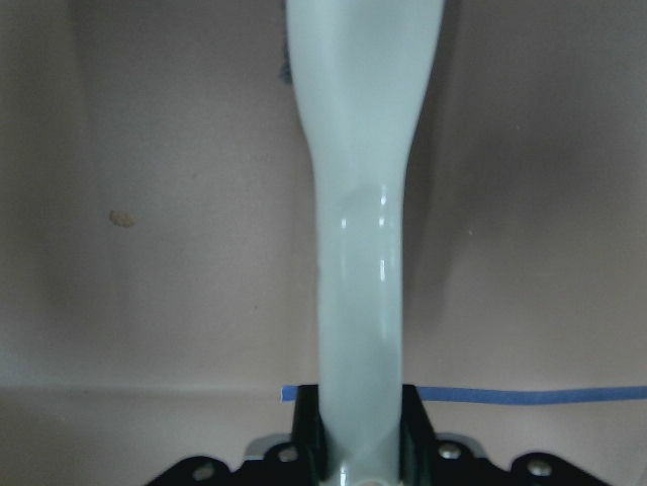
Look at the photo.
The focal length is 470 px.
does the spot at pixel (199, 127) sit closer to the lens than the spot at pixel (326, 361) does
(Y/N)
N

Determine the distance from the spot at pixel (37, 45) to the spot at pixel (601, 141).
8.9 inches

For this image, determine the depth of the spot at pixel (601, 141).
7.9 inches

Are the camera and the spot at pixel (613, 263) separated by more than 5 inches? (Y/N)
Y

Hey, which is nearer the camera, the spot at pixel (37, 45) or the spot at pixel (1, 376)?
The spot at pixel (37, 45)

I need the actual distance from the spot at pixel (199, 127) to the spot at pixel (1, 376), not the on-screen one.
6.3 inches

What's the distance to the spot at pixel (425, 55) from the camera position?
5.7 inches

I'd like to know the distance between the spot at pixel (425, 55) and the spot at pixel (613, 263).
6.1 inches

